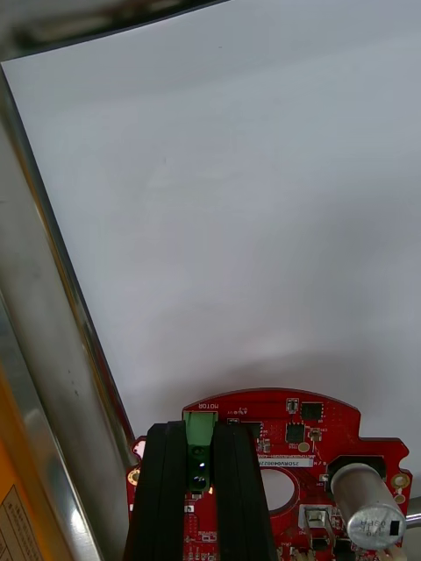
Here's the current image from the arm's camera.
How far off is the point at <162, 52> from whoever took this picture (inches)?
4.6 inches

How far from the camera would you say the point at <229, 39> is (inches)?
4.6 inches

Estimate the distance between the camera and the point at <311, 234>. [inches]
5.1 inches

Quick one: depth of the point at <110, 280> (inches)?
5.2 inches

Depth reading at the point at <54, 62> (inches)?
4.6 inches

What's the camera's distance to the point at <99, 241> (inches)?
5.1 inches

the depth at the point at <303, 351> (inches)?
5.4 inches

